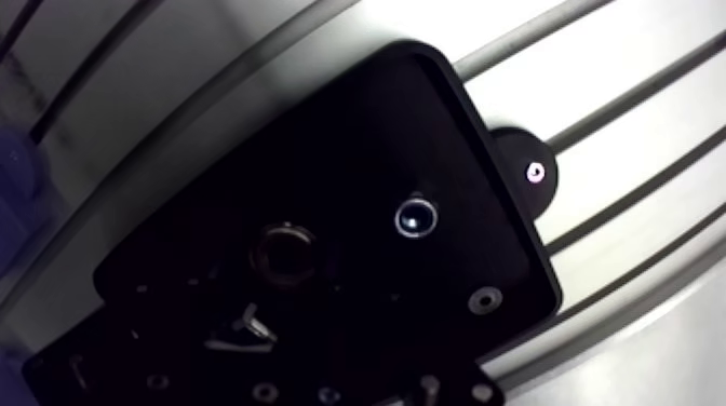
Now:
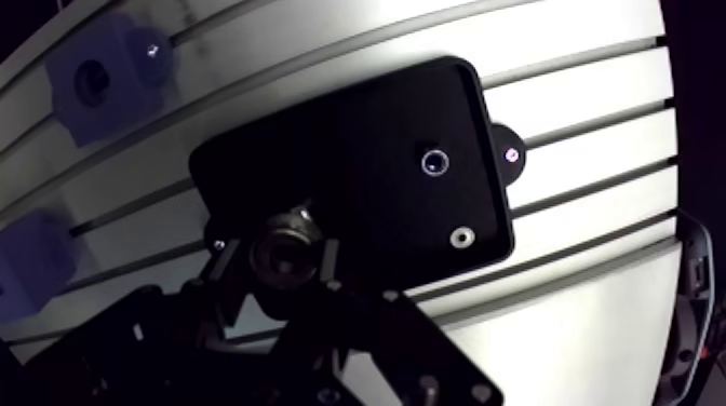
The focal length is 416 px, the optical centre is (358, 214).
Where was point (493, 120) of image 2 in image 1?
[497, 123]
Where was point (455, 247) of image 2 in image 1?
[479, 315]
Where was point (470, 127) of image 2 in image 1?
[461, 145]
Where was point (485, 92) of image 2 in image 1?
[470, 83]
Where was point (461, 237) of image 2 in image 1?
[484, 300]
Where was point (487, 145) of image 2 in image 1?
[492, 167]
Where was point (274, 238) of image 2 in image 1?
out of view
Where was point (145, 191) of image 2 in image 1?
[78, 316]
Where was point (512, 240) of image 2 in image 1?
[558, 292]
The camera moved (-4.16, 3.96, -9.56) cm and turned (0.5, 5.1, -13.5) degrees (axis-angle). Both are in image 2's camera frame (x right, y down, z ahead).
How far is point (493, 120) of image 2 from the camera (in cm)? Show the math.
In image 1: (497, 123)
Lens distortion: too large to triangulate
Estimated depth: about 26.6 cm
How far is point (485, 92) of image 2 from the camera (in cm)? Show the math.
In image 1: (470, 83)
Lens distortion: too large to triangulate
Estimated depth: about 25.8 cm
